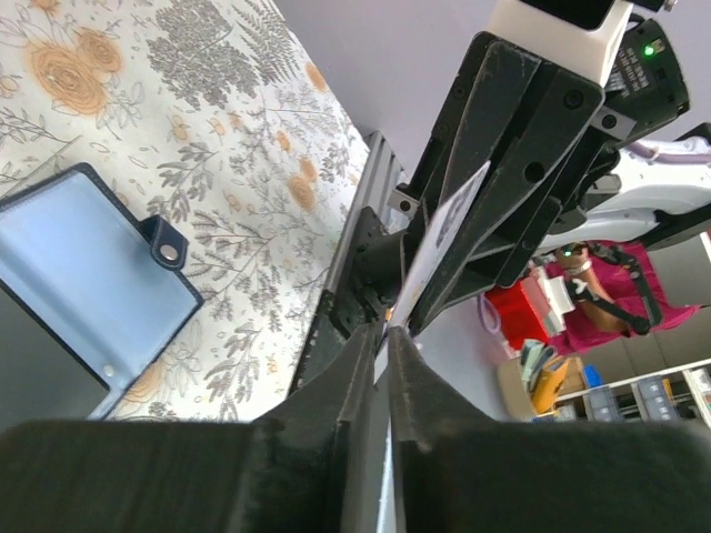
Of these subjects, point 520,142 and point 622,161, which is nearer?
point 520,142

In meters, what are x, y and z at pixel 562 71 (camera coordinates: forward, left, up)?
(0.186, -0.083, 0.078)

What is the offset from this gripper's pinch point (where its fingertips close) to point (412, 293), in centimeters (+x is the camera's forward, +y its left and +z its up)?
(2.8, -1.3, 1.0)

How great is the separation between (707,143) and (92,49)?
52.5 centimetres

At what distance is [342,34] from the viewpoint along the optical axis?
64.7cm

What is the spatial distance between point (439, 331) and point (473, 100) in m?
0.484

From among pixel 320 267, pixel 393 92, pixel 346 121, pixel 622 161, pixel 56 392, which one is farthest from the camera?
pixel 393 92

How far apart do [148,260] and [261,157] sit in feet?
0.625

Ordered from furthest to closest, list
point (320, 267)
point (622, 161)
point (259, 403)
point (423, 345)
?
point (423, 345)
point (320, 267)
point (622, 161)
point (259, 403)

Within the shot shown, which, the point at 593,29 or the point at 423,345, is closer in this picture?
the point at 593,29

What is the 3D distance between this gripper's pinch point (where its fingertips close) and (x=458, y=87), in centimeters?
12.7

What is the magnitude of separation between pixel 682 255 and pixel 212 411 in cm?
103.5

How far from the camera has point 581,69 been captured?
0.647 feet

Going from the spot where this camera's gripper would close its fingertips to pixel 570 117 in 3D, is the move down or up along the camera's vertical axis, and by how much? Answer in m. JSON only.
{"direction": "up", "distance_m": 0.081}

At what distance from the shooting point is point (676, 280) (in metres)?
1.011

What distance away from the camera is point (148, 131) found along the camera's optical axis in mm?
332

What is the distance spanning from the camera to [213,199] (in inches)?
14.28

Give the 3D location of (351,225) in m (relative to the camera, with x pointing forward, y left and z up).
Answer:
(0.538, 0.003, 0.045)

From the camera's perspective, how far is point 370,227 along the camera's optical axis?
0.556m

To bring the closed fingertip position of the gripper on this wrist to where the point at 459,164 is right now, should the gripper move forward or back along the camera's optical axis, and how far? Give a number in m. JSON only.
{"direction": "forward", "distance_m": 0.045}

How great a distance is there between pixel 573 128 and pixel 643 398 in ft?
14.201

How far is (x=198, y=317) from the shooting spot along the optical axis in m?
0.308

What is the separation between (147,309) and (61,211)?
0.209 ft

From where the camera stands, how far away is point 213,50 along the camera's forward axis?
440 millimetres

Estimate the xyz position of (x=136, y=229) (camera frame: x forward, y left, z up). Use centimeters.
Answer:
(28.0, 12.4, 2.1)

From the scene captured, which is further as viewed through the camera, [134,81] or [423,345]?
[423,345]

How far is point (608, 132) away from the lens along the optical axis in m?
0.203
